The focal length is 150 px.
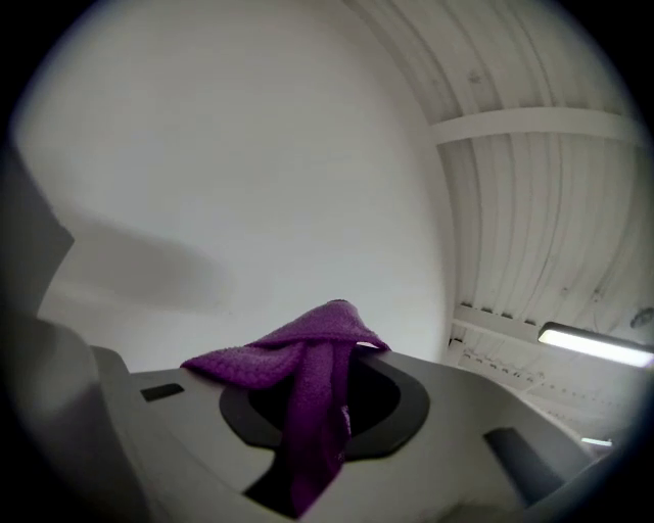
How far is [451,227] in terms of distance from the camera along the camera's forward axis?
0.758 metres

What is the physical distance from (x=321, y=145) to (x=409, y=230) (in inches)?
14.50

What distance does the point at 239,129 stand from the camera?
0.182 meters

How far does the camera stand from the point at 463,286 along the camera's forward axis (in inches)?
51.06

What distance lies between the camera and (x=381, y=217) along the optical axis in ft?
1.237

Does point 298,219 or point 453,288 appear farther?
point 453,288

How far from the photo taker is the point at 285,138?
224 millimetres

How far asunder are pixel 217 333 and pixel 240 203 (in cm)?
19.9

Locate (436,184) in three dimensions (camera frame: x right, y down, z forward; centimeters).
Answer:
(52.6, -37.1, 61.0)

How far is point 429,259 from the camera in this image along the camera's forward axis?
593mm

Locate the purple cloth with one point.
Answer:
[312,388]

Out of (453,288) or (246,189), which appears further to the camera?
(453,288)

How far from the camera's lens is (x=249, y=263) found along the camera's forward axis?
21.6 cm

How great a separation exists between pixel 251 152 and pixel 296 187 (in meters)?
0.093

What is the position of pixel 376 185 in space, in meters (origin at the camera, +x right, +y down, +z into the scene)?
(0.123, -0.192, 0.357)

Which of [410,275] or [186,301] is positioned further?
[410,275]

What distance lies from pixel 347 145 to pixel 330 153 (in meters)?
0.062

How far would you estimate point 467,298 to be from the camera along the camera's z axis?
135.8 centimetres
